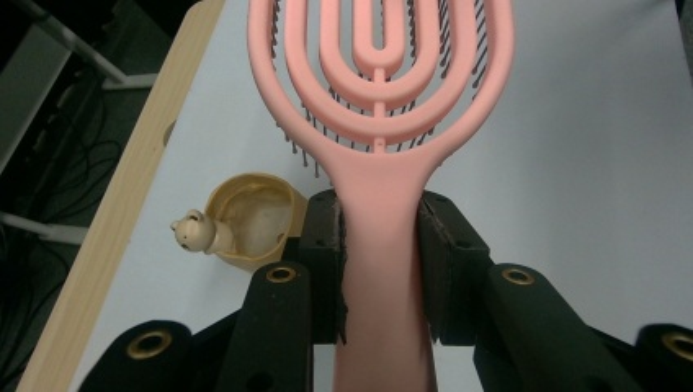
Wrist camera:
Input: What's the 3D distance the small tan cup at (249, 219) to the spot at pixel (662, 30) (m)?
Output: Somewhere around 0.39 m.
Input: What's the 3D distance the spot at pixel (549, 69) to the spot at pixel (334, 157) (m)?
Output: Somewhere around 0.31 m.
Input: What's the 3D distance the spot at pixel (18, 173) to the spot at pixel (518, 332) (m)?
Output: Somewhere around 2.16 m.
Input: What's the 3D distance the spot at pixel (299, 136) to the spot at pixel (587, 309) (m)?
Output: Somewhere around 0.25 m.
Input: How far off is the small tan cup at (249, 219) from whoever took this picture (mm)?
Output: Estimated at 301 mm.
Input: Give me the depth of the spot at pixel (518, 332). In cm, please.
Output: I'd estimate 5 cm.
